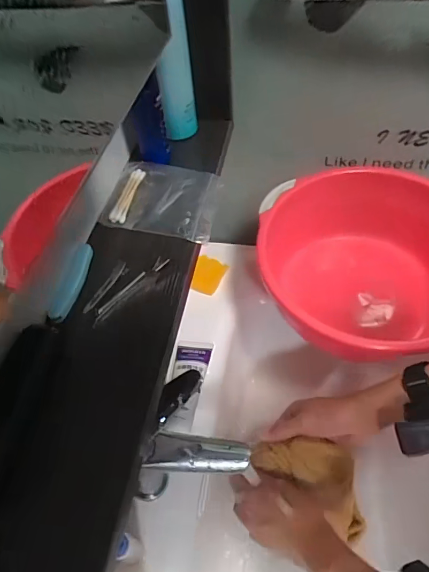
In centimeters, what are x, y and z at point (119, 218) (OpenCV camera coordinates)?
(-9.2, -6.5, 39.1)

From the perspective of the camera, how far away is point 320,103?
564mm

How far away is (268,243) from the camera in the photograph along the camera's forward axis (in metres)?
0.61

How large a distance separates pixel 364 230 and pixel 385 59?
23.0 cm

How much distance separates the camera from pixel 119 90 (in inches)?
23.27

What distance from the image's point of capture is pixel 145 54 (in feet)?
1.69

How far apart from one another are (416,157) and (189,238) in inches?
16.65

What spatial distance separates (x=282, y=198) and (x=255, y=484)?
38.2cm

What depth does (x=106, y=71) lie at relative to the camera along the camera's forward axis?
1.834ft

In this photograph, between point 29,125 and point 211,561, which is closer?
point 211,561

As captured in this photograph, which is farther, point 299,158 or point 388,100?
point 299,158

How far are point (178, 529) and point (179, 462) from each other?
0.23 m

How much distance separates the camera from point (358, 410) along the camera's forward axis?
0.45m

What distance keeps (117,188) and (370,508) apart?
20.07 inches

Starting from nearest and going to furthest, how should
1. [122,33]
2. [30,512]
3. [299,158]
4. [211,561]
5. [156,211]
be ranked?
[30,512], [156,211], [122,33], [211,561], [299,158]

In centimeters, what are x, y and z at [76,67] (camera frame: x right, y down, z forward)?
(-19.1, -30.2, 56.4)

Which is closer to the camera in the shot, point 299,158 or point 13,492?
point 13,492

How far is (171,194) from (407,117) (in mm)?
376

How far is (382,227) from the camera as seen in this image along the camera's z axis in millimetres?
624

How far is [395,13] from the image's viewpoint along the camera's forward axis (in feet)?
1.49

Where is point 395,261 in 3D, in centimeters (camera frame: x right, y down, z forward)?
(28.1, -3.8, 63.0)

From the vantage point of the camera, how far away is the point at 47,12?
482mm

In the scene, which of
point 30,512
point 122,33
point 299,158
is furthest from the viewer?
point 299,158
